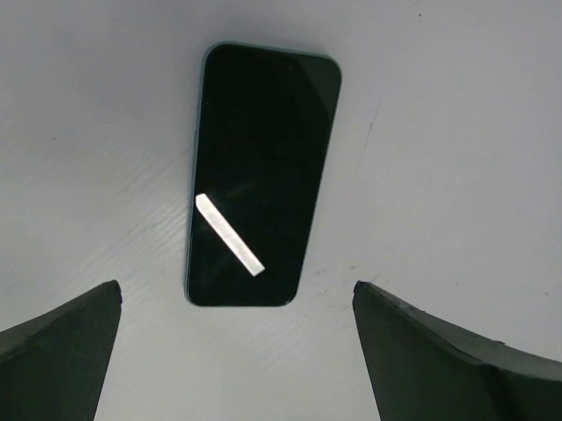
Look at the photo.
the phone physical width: 3 inches
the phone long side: 6 inches
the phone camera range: 9 inches
